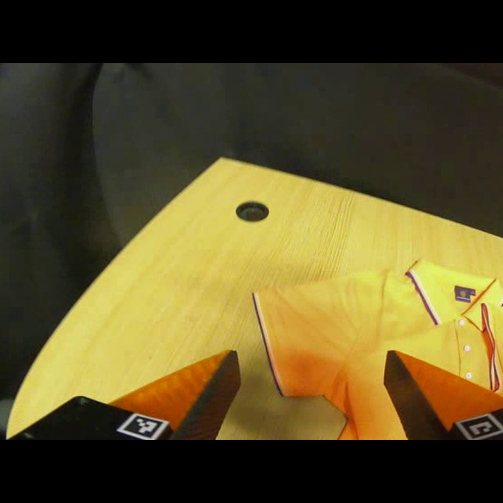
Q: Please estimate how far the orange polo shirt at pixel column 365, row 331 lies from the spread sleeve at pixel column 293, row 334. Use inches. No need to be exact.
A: 4 in
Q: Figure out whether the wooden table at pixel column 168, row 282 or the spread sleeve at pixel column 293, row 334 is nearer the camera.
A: the spread sleeve
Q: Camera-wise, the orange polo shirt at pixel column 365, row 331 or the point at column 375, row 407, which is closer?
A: the point at column 375, row 407
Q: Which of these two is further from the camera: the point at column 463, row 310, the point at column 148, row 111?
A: the point at column 148, row 111
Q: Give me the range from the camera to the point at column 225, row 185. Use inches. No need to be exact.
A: 22 in
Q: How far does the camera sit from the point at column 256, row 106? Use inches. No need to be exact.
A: 19 in
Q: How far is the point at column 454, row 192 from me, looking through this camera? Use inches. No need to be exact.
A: 17 in
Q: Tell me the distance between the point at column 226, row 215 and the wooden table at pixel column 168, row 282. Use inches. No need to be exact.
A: 7 in
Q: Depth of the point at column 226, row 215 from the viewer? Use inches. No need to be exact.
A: 19 in
